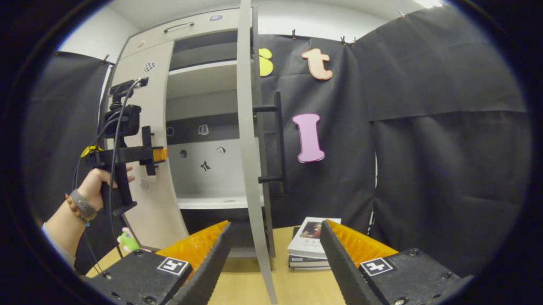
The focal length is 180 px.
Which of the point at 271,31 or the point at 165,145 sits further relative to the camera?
the point at 271,31

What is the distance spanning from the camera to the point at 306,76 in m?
0.941

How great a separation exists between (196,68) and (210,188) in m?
0.555

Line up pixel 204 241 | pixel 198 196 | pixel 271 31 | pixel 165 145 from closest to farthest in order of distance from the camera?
1. pixel 204 241
2. pixel 165 145
3. pixel 198 196
4. pixel 271 31

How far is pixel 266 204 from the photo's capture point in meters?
0.432

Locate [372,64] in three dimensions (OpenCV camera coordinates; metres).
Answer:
(0.639, -0.648, 0.814)

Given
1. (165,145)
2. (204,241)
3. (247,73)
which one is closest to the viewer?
(204,241)

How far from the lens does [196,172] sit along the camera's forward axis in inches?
27.69

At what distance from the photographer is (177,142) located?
2.244 ft

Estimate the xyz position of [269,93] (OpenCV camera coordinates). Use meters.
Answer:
(-0.012, -0.382, 0.929)

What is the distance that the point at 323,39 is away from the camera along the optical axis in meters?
0.928

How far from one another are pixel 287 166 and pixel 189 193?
0.546 m

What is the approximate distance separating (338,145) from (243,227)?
0.736 m

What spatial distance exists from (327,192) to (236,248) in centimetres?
67.0

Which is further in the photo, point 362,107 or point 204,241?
point 362,107

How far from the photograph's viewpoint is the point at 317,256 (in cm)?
46.0

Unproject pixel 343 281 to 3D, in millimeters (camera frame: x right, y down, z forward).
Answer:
(43, 88, 68)

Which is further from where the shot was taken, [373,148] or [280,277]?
[373,148]

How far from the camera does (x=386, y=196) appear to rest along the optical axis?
89.0 centimetres

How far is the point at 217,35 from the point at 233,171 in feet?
1.995

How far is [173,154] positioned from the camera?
0.686 m

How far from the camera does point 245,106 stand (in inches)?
6.88

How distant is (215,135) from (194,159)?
153 mm
